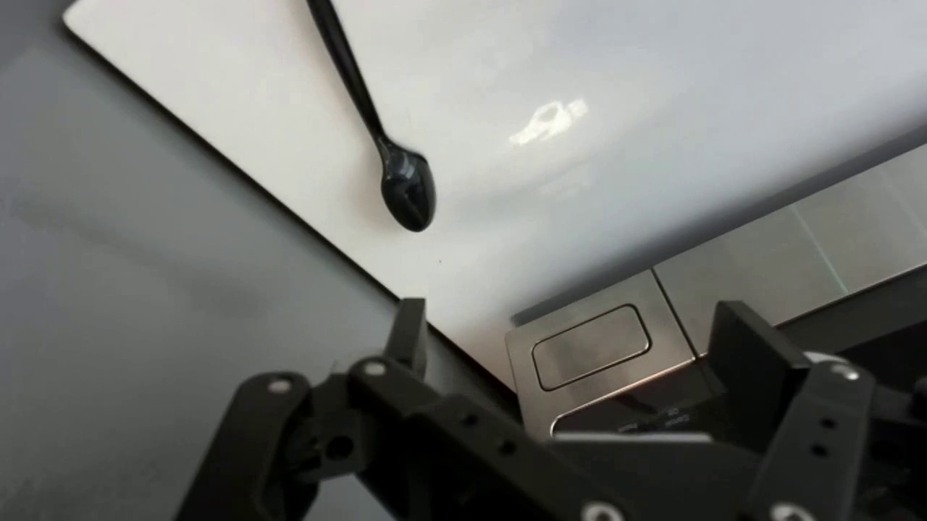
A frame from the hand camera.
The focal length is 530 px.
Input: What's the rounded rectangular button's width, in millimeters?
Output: The span of the rounded rectangular button from edge to edge is 31mm.
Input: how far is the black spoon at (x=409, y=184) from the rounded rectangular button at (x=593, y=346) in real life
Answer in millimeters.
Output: A straight line from the rounded rectangular button to the black spoon would be 138mm long.
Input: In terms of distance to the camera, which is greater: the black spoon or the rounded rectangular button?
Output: Of the black spoon and the rounded rectangular button, the one farther from the camera is the rounded rectangular button.
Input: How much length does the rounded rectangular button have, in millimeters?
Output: Taking its longest dimension, the rounded rectangular button measures about 65mm.
